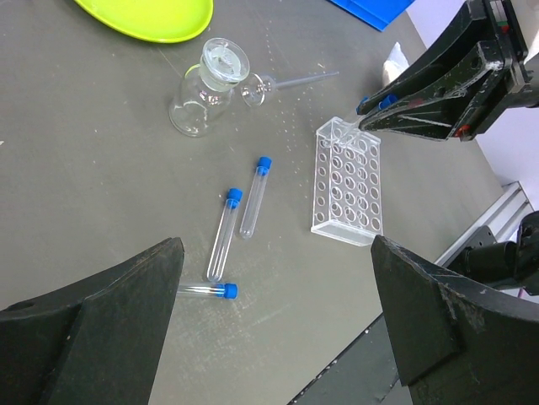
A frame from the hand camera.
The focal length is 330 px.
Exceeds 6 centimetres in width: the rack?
Yes

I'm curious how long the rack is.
The estimated length of the rack is 13.9 centimetres.

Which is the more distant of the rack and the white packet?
Looking at the rack and the white packet, the one further back is the white packet.

